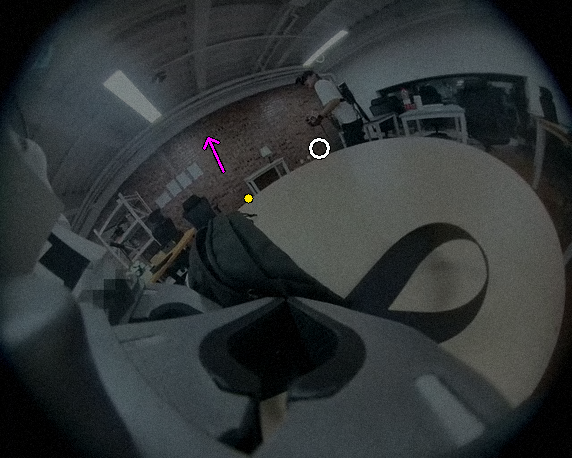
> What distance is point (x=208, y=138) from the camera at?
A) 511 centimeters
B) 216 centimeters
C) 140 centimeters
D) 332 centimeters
B
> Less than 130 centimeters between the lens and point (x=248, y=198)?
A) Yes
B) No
B
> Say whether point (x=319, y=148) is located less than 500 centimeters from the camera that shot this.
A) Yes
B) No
A
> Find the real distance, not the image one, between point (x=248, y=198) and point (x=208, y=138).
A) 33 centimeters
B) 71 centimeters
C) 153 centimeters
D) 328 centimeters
C
